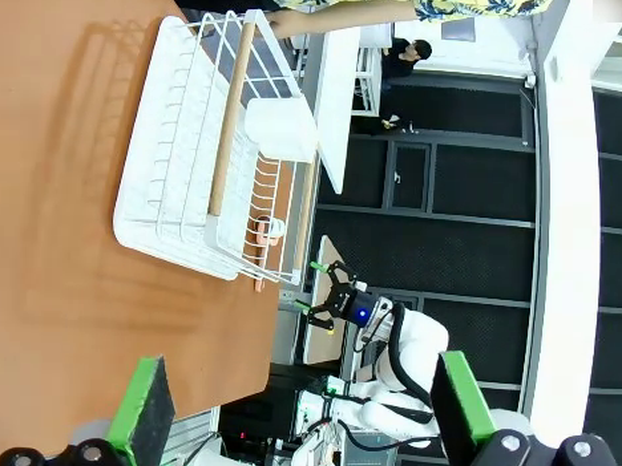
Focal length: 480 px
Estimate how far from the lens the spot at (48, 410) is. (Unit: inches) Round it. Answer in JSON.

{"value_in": 17}

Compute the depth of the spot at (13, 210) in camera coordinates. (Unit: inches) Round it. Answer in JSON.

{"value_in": 15}

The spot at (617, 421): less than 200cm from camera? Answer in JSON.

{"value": false}

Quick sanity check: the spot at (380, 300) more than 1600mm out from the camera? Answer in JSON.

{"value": false}

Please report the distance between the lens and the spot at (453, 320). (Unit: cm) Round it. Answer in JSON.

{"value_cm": 377}

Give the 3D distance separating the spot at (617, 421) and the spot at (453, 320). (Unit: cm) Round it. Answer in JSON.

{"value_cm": 171}

